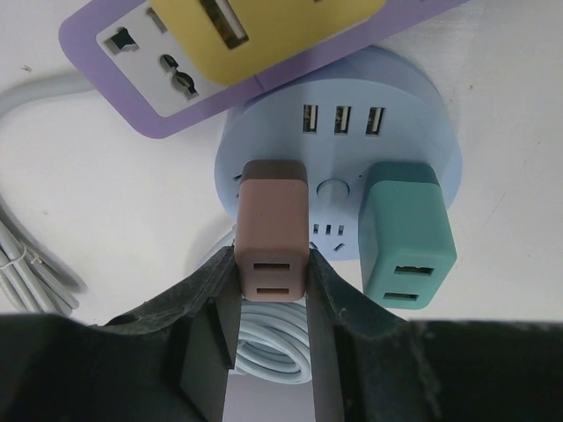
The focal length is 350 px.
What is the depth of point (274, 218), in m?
0.126
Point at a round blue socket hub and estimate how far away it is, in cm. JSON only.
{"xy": [366, 110], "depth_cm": 12.7}
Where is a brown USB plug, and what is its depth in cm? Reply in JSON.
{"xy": [273, 221], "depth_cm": 12.5}
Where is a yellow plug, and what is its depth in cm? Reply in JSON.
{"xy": [233, 39], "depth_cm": 6.7}
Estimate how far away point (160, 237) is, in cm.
24.3
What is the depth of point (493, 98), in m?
0.148
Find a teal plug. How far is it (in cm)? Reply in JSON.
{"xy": [407, 248], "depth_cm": 11.6}
